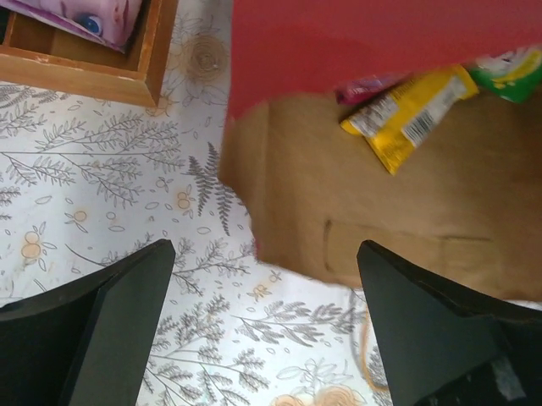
Seen from the camera, to align the gripper with the green packet near (511,74), should I move the green packet near (511,74) left or right?

Left

If a push sent the green packet near (511,74) sliding toward the yellow packet near (395,123), which direction would it head from the camera's viewpoint, left or right?

Left

Nudging the yellow packet near (395,123) sideways with fingers on its left side in the camera's view: toward the gripper or away from the gripper?

Away from the gripper

